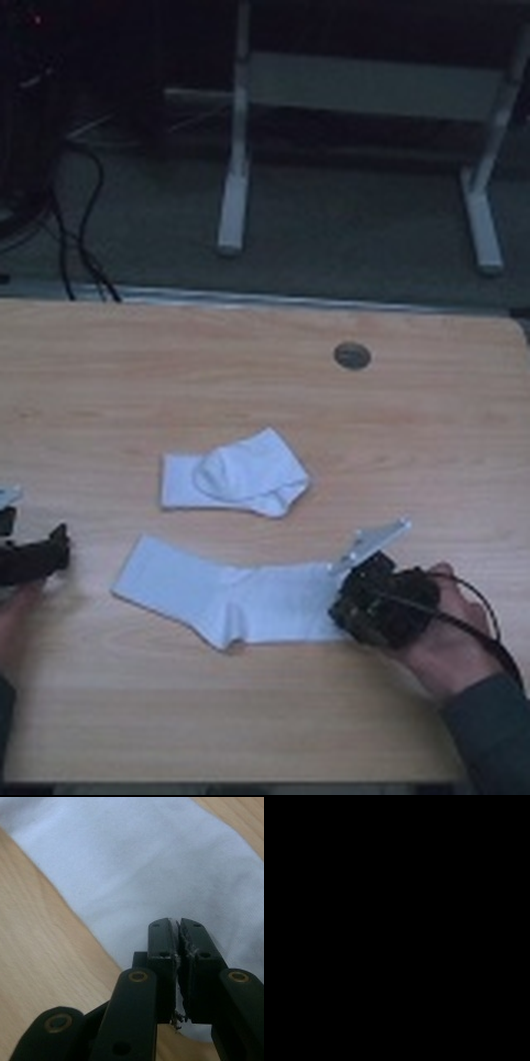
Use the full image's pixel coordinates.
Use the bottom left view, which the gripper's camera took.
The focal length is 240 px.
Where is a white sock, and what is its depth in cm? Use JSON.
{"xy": [165, 869], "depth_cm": 12.0}
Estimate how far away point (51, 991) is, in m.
0.110
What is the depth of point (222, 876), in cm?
11.9
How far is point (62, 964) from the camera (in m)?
0.112
